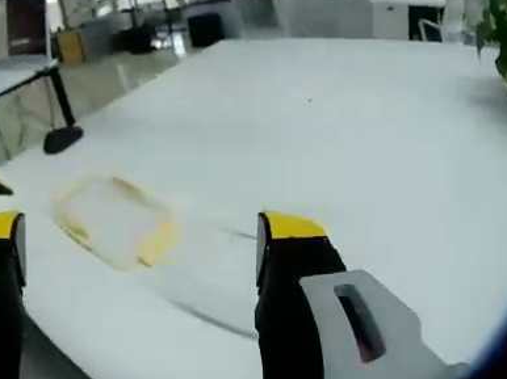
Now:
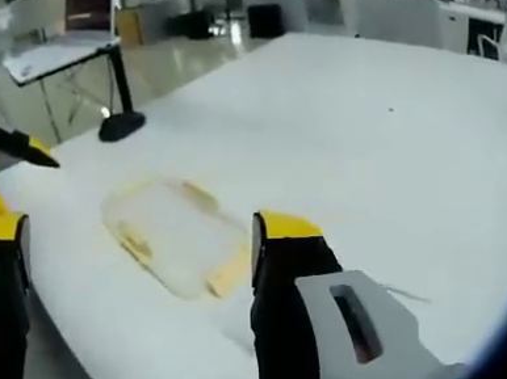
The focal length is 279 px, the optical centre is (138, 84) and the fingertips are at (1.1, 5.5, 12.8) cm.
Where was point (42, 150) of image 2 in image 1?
out of view
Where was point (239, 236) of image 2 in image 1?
[165, 218]
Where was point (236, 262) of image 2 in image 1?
[163, 239]
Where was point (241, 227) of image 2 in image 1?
[166, 212]
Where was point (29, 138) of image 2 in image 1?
out of view
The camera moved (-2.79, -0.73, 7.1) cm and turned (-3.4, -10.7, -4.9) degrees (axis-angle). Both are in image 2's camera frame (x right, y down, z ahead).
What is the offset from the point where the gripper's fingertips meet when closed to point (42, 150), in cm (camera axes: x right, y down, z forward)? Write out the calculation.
Same point in image 1: out of view, so can't triangulate
Depth by eye ≈ 30.3 cm
Right of the camera ≈ -11.1 cm
Down from the camera ≈ 7.6 cm
From the fingertips = (right, down, depth) − fingertips = (-11.1, 7.6, 30.3) − (1.1, 5.5, 12.8) = (-12.2, 2.1, 17.5) cm
Between the fingers? no
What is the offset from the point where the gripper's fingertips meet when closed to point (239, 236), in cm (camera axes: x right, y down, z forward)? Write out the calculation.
Same point in image 1: (165, 218)
Lens distortion: too large to triangulate
Depth by eye ≈ 25.4 cm
Right of the camera ≈ 10.9 cm
Down from the camera ≈ 16.4 cm
From the fingertips = (right, down, depth) − fingertips = (10.9, 16.4, 25.4) − (1.1, 5.5, 12.8) = (9.8, 10.9, 12.6) cm
Between the fingers? no
